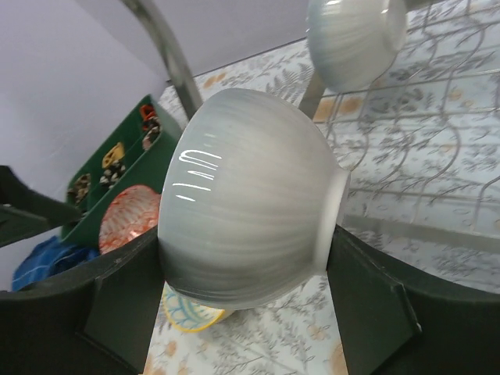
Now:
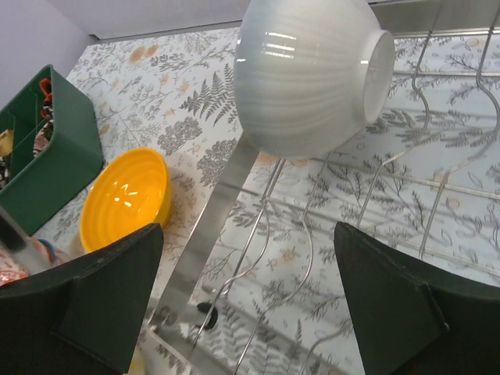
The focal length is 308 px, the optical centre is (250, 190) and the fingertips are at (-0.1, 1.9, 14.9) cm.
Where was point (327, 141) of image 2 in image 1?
[368, 63]
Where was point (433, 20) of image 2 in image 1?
out of view
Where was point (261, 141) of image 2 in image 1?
[325, 71]
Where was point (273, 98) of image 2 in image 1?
[331, 36]
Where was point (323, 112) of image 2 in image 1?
[363, 41]
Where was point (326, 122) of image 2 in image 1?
[366, 48]
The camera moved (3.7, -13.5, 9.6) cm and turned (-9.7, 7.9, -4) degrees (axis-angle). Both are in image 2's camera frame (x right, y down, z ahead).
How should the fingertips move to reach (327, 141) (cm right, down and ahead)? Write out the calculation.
Same point in image 1: (368, 63)
Lens distortion: small
Corrected for the turn = (368, 63) rotated by (9.7, -7.9, 4) degrees = (340, 12)
Parallax in y = 12 − 141 = -129 px
Pixels from centre = 12 − 190 = -178 px
Depth = (focal length × move down − pixels from centre × move ahead) ÷ parallax = (308 × (-13.5) − (-178) × 9.6) ÷ (-129) = (-4158 − (-1708.8)) ÷ (-129) = -2449.2 ÷ (-129) = 19.0 cm
Right of the camera = (x − centre x) × depth ÷ focal length = (327 − 250) × 19.0 ÷ 308 = 4.8 cm
Down from the camera = (y − centre y) × depth ÷ focal length = (141 − 190) × 19.0 ÷ 308 = -3.0 cm
Offset = (right, down, depth) − fingertips = (4.8, -3.0, 19.0) − (-0.1, 1.9, 14.9) = (4.9, -4.9, 4.1) cm
Would the fingertips close on that exact spot? no
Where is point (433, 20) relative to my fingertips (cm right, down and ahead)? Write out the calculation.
Same point in image 1: out of view, so can't triangulate
Estimated depth ≈ 21.9 cm
Right of the camera ≈ 13.3 cm
Down from the camera ≈ -12.3 cm
Offset = (right, down, depth) − fingertips = (13.3, -12.3, 21.9) − (-0.1, 1.9, 14.9) = (13.4, -14.2, 7.0) cm
Would the fingertips close on that exact spot? no
